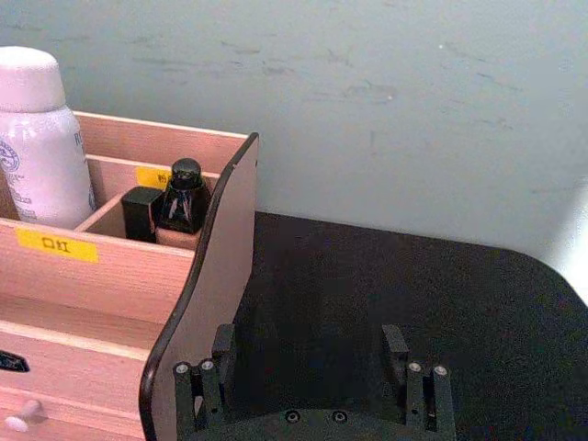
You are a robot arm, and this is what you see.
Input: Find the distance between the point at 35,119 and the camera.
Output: About 19.5 cm.
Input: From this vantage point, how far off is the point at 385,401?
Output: About 25.1 cm.
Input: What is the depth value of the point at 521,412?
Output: About 25.5 cm.
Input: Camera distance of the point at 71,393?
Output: About 18.0 cm.
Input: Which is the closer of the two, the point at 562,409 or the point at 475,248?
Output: The point at 562,409.
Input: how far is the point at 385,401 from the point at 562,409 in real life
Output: About 13.2 cm.
